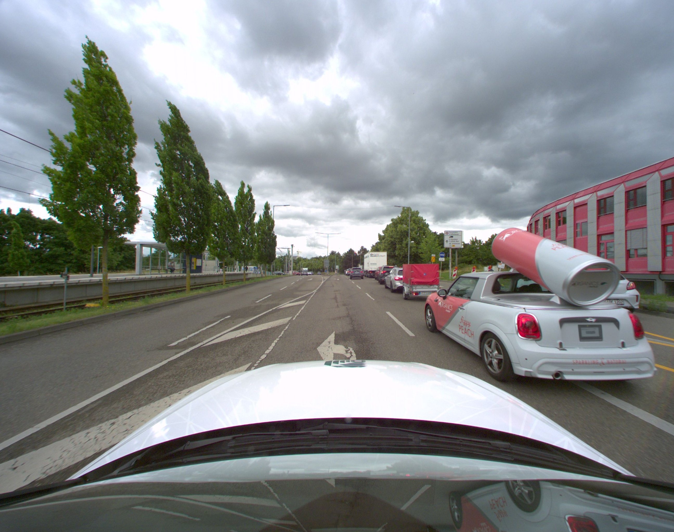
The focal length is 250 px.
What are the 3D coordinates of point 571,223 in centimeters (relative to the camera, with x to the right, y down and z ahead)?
(2071, -367, 2269)

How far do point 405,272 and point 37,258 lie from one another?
48744 millimetres

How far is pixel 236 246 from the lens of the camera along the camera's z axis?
68.9 feet

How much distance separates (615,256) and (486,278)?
76.5 ft

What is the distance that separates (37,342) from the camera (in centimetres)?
526

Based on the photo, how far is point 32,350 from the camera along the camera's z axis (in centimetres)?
476

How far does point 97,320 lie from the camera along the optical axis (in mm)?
7260

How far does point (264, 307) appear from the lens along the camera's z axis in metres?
9.55

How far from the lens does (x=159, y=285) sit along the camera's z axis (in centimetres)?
2095

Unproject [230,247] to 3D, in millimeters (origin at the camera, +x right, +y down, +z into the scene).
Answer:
(-8881, -1348, 20097)

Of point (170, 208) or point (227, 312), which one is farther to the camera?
point (170, 208)

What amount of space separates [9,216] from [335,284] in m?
45.2

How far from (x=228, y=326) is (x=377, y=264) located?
98.9 ft

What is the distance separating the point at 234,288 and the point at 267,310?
10168mm

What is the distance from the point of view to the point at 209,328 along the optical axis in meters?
6.31

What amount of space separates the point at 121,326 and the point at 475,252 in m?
74.9

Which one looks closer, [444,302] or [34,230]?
[444,302]

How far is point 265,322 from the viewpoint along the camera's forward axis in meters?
6.86

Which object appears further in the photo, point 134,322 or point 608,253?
point 608,253

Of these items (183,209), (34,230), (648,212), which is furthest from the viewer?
(34,230)

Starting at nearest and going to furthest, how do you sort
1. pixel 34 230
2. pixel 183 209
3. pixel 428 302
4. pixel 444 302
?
pixel 444 302
pixel 428 302
pixel 183 209
pixel 34 230

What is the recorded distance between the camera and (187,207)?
1359 cm

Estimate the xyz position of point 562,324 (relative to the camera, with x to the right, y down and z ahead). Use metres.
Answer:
(2.59, 0.69, 2.96)
